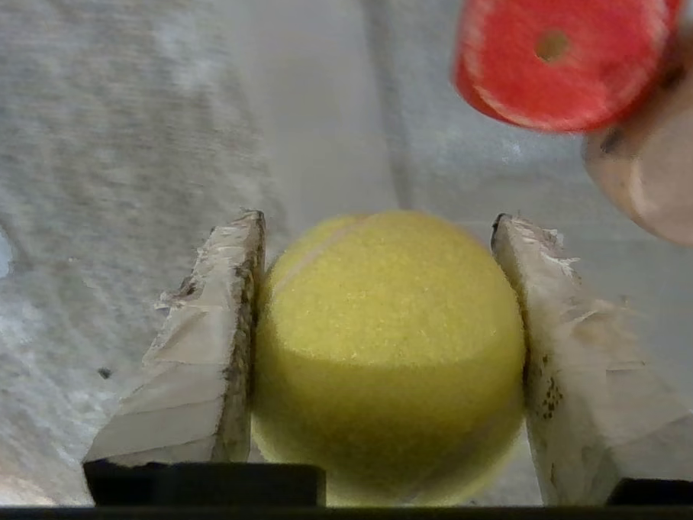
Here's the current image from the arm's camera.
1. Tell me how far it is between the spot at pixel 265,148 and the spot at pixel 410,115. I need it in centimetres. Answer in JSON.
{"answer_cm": 7.3}
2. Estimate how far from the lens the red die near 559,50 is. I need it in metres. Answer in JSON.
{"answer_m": 0.127}
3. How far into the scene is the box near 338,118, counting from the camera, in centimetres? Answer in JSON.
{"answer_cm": 21.2}
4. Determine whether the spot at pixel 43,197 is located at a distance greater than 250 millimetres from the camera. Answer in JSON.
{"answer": true}
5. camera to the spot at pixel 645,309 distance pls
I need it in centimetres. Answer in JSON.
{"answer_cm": 21.6}
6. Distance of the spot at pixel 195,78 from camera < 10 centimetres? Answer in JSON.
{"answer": false}
